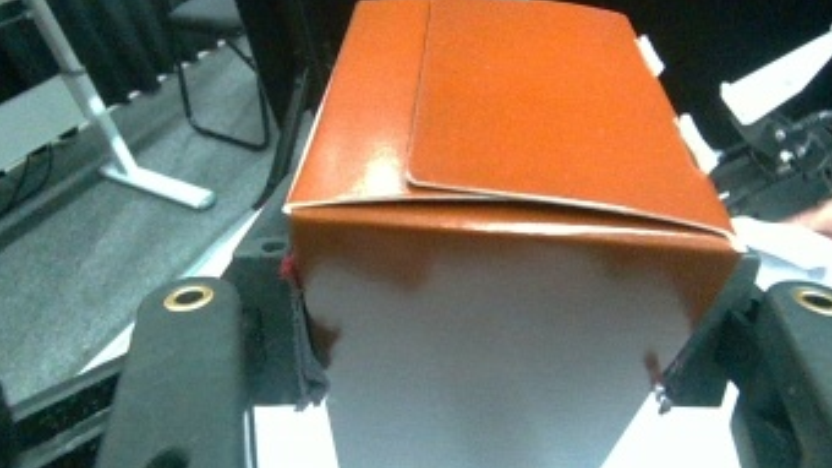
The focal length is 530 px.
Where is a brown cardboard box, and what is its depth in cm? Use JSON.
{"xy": [512, 238], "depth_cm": 6.4}
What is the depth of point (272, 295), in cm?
7.8
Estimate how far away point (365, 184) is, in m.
0.066
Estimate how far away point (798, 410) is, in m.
0.060
